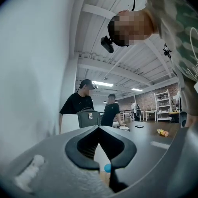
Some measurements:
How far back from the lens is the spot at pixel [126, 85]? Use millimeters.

Around 4258mm.

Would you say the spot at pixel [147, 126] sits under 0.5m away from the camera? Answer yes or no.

No.

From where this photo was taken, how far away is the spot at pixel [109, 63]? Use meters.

Around 2.169m.

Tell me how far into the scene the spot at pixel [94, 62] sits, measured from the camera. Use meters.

Around 1.933m.

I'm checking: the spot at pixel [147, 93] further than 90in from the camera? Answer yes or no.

Yes.

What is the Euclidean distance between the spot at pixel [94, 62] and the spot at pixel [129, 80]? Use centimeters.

Around 268.2cm.

